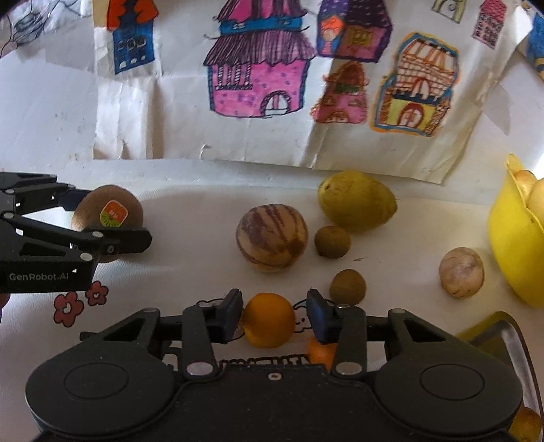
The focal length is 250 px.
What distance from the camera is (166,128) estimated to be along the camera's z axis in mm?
179

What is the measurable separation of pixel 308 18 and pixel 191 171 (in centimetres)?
17.0

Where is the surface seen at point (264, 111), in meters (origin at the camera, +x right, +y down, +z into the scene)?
(-0.008, -0.097, 0.184)

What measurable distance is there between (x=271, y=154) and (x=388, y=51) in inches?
5.34

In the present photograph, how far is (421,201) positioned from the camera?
0.276 metres

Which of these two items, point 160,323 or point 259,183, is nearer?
point 160,323

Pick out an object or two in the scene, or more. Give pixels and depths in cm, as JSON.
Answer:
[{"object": "small orange fruit", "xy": [268, 319], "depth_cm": 13.8}, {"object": "striped melon", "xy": [272, 238], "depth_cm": 16.1}, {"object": "green pear", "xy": [355, 202], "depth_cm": 19.4}, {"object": "white table", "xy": [190, 217], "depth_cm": 21.4}]

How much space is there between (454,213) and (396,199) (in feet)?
0.310

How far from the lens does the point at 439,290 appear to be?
0.199m

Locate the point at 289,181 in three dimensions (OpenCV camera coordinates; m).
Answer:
(0.015, -0.051, 0.246)

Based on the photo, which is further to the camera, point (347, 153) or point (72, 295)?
point (347, 153)

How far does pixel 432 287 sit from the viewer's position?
0.659ft

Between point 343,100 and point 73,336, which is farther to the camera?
point 343,100

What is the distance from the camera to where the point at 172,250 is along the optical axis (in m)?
0.192

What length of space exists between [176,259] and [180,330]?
11.3cm

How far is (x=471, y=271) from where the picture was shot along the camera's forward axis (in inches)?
6.80

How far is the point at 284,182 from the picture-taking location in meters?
0.247

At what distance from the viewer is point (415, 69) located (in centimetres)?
15.6
